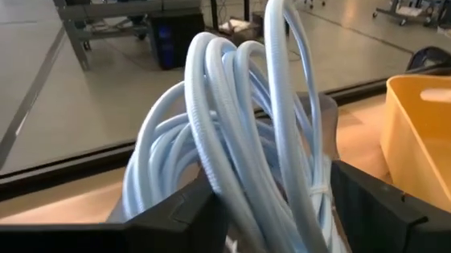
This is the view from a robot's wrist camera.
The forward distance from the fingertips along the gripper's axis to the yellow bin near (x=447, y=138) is 187mm.
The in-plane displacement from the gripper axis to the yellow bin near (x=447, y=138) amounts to 212mm to the right and 64mm down.
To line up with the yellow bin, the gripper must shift right.
